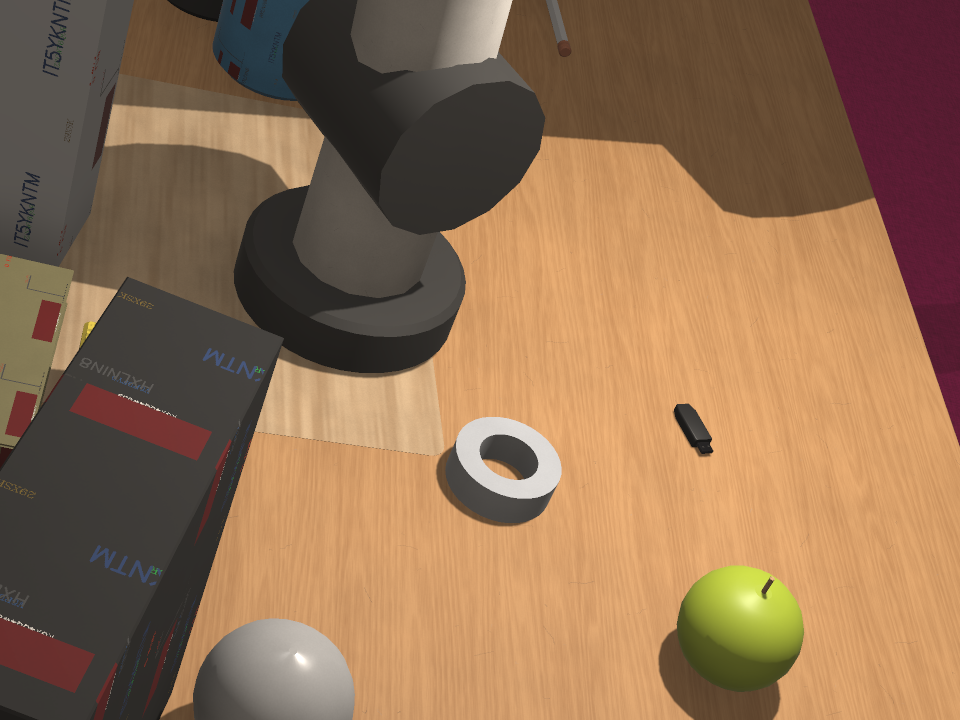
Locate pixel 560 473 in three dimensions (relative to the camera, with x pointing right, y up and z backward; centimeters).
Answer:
(4.2, -5.9, -88.4)

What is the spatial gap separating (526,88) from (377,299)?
0.495 feet

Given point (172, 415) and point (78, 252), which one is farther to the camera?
point (78, 252)

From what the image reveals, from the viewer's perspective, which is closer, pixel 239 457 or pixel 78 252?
pixel 239 457

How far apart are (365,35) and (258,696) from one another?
12.85 inches

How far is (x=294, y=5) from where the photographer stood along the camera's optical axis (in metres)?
1.03

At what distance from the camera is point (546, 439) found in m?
0.90

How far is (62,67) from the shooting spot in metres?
0.82

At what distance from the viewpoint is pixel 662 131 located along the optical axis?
1203mm

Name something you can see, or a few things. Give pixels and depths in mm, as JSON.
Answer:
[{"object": "plug", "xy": [693, 428], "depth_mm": 963}]

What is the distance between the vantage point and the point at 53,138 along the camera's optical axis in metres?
0.85

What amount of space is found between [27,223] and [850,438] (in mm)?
487

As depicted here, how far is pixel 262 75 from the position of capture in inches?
42.04

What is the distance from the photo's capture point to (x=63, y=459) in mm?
527

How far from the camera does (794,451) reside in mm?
988

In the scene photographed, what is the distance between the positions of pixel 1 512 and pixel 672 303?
0.61 meters

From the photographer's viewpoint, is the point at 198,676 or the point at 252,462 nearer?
the point at 198,676

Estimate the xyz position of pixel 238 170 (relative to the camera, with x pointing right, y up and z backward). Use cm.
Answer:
(-14.4, 11.3, -101.9)
